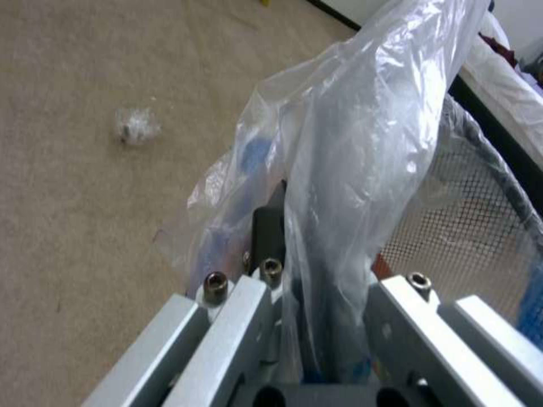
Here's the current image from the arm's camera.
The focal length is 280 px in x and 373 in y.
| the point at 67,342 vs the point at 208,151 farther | the point at 208,151 |
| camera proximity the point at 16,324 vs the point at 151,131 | the point at 16,324 |
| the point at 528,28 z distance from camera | 357.0cm |
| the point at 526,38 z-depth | 367.5cm |
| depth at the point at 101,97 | 70.7cm |
